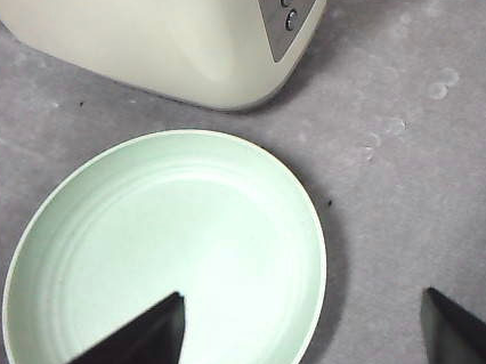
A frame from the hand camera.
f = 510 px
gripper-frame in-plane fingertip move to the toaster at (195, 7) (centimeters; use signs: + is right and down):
[-6, -6]
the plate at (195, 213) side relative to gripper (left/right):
left
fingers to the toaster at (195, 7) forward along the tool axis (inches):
8
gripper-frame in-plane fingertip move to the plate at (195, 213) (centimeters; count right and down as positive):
[-7, 8]
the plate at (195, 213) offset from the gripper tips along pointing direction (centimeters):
22
